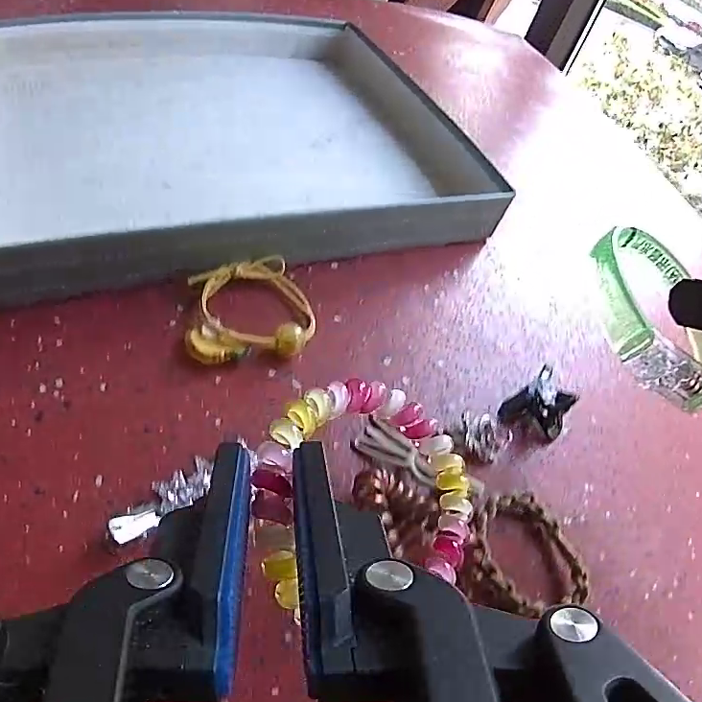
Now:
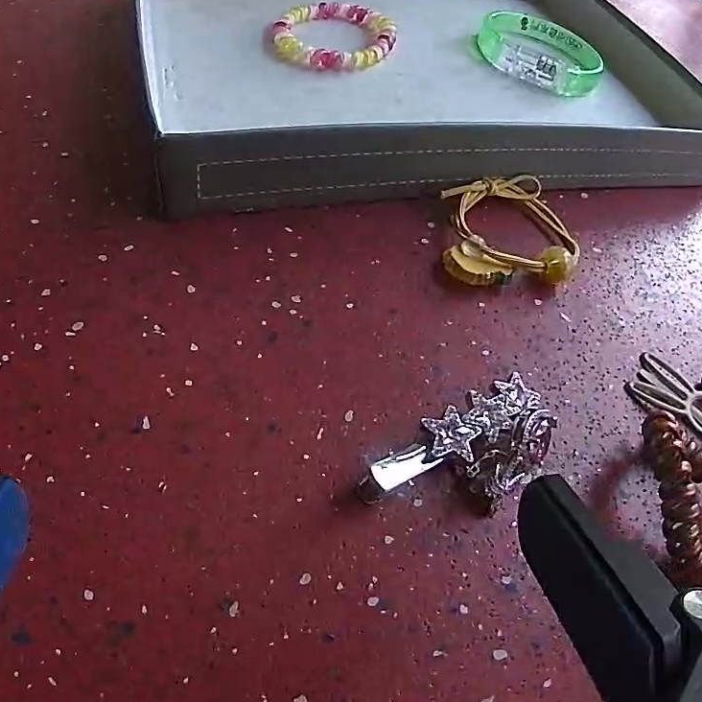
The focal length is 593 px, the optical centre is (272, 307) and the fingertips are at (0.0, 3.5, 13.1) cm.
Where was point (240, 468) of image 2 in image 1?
[14, 525]
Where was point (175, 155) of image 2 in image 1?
out of view
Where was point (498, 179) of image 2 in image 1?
[244, 262]
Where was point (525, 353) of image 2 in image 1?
[254, 420]
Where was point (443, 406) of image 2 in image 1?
[173, 471]
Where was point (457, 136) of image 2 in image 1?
[208, 231]
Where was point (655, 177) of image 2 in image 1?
[413, 241]
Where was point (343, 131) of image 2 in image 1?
[101, 238]
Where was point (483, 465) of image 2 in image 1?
[208, 518]
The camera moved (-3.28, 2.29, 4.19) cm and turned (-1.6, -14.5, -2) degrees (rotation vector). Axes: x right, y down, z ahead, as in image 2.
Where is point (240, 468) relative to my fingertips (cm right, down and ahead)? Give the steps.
Match in image 1: (14, 525)
Lens distortion: too large to triangulate
Depth by eye ≈ 15.1 cm
Right of the camera = (x - centre x) × depth / focal length = (240 - 272) × 15.1 / 593 = -0.8 cm
Down from the camera = (y - centre y) × depth / focal length = (468 - 307) × 15.1 / 593 = 4.1 cm
Offset = (right, down, depth) - fingertips = (-0.8, 4.1, 15.1) - (0.0, 3.5, 13.1) = (-0.8, 0.6, 2.0) cm
Between the fingers? no
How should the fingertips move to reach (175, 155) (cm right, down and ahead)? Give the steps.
Match in image 1: out of view, so can't triangulate
Depth by eye ≈ 17.9 cm
Right of the camera = (x - centre x) × depth / focal length = (175 - 272) × 17.9 / 593 = -2.9 cm
Down from the camera = (y - centre y) × depth / focal length = (155 - 307) × 17.9 / 593 = -4.6 cm
Offset = (right, down, depth) - fingertips = (-2.9, -4.6, 17.9) - (0.0, 3.5, 13.1) = (-2.9, -8.1, 4.8) cm
Between the fingers? no
